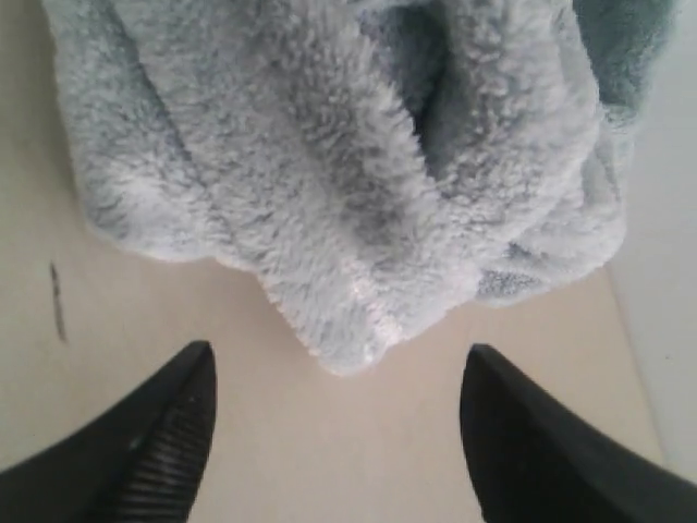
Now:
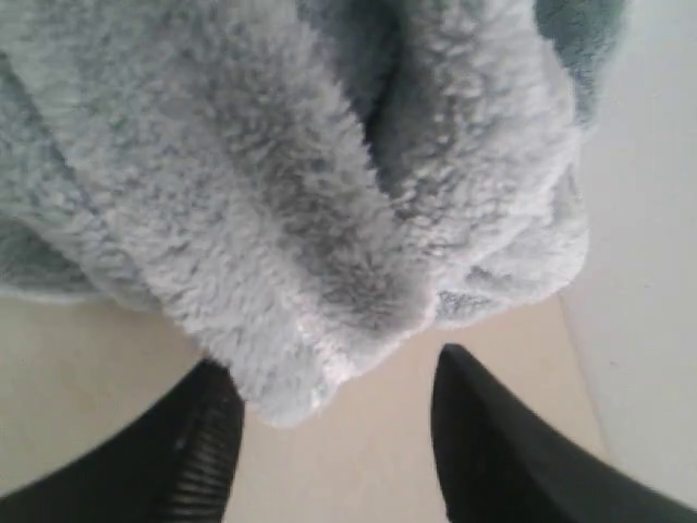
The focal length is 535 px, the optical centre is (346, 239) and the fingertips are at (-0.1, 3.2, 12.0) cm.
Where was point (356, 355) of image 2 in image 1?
[403, 319]
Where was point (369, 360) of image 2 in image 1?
[415, 325]
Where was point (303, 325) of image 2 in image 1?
[358, 287]
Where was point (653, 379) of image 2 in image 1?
out of view
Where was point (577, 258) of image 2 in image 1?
[611, 240]
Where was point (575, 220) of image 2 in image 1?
[608, 206]
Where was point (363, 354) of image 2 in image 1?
[409, 319]
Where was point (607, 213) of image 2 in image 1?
[667, 208]
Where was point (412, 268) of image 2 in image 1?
[454, 242]
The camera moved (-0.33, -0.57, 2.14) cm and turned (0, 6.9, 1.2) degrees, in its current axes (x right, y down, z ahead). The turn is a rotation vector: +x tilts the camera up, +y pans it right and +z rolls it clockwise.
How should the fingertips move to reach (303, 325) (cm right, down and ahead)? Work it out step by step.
Match in image 1: (358, 287)
Lens distortion: small
Corrected for the turn = (358, 287) rotated by (0, -6.9, -1.2) degrees = (294, 288)
Shift in y = 288 - 325 = -37 px
Pixels from centre = 288 - 239 = 49 px
Depth = (focal length * move down - pixels from centre * move ahead) / shift = (535 * (-0.57) - 49 * 2.14) / (-37) = (-304.95 - 104.86) / (-37) = -409.81 / (-37) = 11.1 cm
Right of the camera = (x - centre x) * depth / focal length = (303 - 346) * 11.1 / 535 = -0.9 cm
Down from the camera = (y - centre y) * depth / focal length = (325 - 239) * 11.1 / 535 = 1.8 cm
From the fingertips = (right, down, depth) - fingertips = (-0.9, 1.8, 11.1) - (-0.1, 3.2, 12.0) = (-0.8, -1.4, -0.9) cm
Between the fingers? maybe
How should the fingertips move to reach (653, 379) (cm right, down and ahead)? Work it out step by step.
Match in image 1: out of view, so can't triangulate
Estimated depth ~ 28.2 cm
Right of the camera ~ 16.0 cm
Down from the camera ~ 7.3 cm
From the fingertips = (right, down, depth) - fingertips = (16.0, 7.3, 28.2) - (-0.1, 3.2, 12.0) = (16.1, 4.1, 16.2) cm
Between the fingers? no
